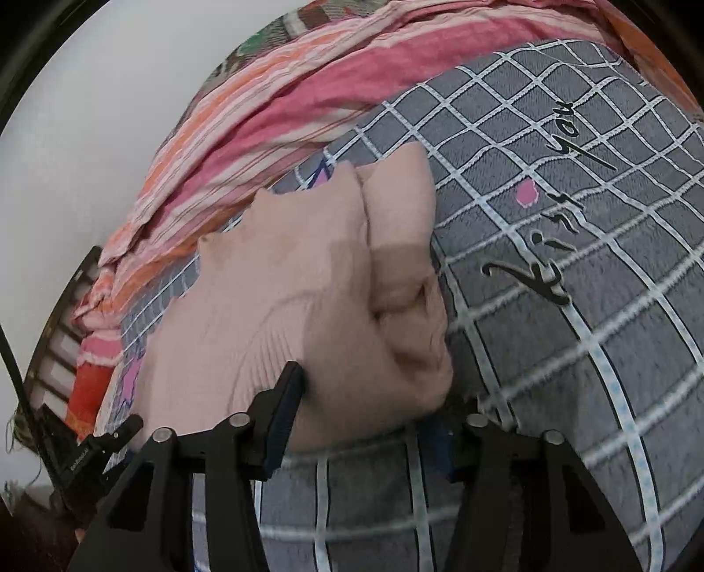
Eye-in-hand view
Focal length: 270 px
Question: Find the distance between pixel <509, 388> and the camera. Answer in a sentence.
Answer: The z-distance from the camera to pixel <509, 388> is 8.2 cm.

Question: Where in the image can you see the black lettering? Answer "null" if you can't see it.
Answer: <539, 281>

